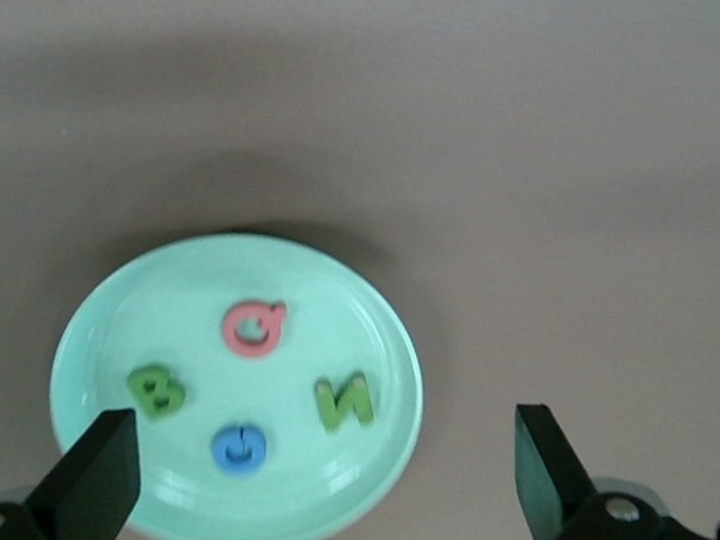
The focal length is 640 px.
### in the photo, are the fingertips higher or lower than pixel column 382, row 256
lower

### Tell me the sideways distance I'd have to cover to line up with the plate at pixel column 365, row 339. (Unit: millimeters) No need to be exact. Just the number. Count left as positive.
-11

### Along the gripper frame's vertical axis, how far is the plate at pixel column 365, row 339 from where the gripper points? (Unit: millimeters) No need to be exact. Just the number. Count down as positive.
50

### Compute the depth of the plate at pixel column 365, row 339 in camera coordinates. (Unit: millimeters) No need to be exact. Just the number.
359

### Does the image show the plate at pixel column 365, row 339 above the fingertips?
yes

